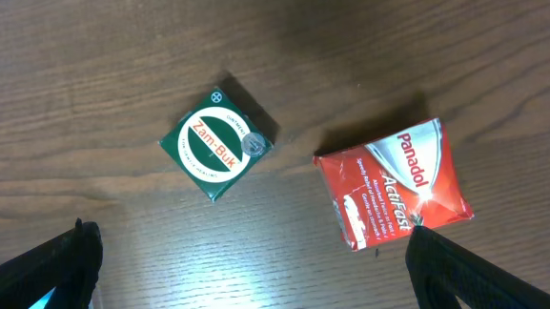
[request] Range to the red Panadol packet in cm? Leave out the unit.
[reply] 20.9
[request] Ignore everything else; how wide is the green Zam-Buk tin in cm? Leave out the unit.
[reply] 6.1
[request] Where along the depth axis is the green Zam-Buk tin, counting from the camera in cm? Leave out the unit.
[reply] 23.1
